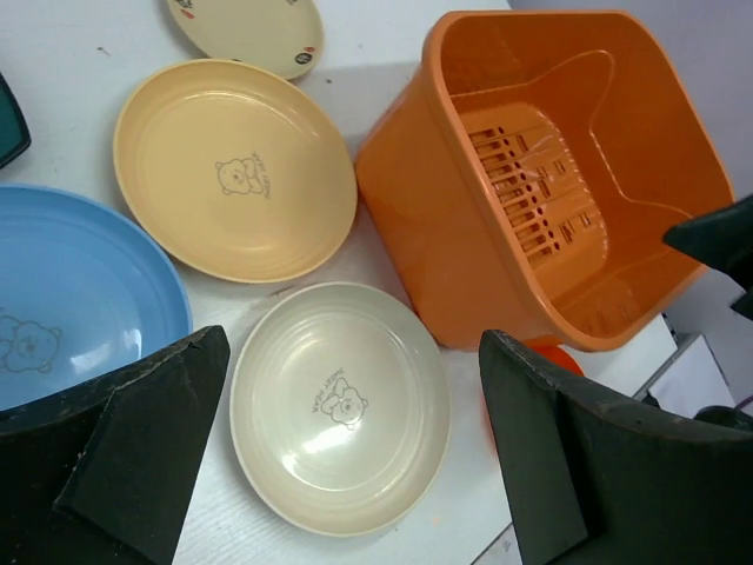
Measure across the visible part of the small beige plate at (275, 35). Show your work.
Actual size ≈ 13.0 cm
Opposite edges: (191, 39), (322, 39)
Size in pixels = 322 - 191 = 131 px
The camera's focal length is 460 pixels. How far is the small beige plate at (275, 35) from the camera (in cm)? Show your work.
Depth = focal length * actual size / size in pixels = 460 * 13.0 / 131 = 45.6 cm
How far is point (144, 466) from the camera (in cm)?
9.7
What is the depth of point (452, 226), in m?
0.347
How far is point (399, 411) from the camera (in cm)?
41.6
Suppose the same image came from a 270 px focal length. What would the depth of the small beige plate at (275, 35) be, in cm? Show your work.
Depth = focal length * actual size / size in pixels = 270 * 13.0 / 131 = 26.8 cm
